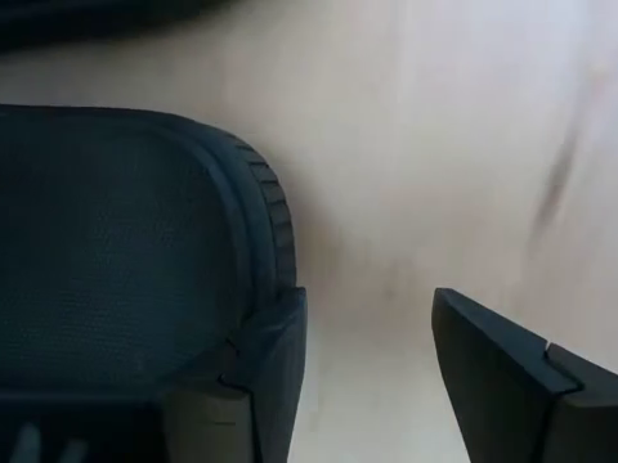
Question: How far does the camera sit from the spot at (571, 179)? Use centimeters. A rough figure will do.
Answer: ~11 cm

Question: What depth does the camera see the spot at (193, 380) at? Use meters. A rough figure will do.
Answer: ~0.06 m

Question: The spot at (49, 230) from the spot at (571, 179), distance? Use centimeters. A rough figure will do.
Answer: ~14 cm

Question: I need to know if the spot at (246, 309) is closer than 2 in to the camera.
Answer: no

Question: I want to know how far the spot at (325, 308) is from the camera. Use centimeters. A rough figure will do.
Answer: ~12 cm

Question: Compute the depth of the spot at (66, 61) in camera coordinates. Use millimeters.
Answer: ~135 mm

